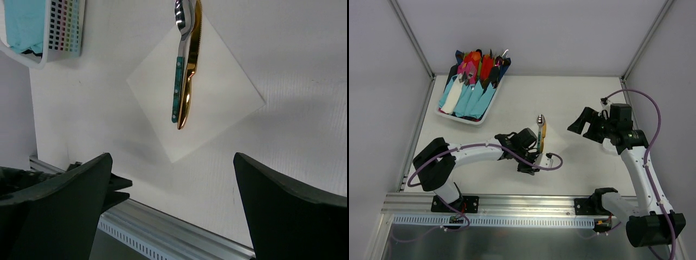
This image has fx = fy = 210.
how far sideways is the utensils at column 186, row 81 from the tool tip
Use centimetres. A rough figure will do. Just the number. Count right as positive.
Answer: 2
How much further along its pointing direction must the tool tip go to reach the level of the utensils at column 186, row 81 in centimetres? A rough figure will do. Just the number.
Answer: 21
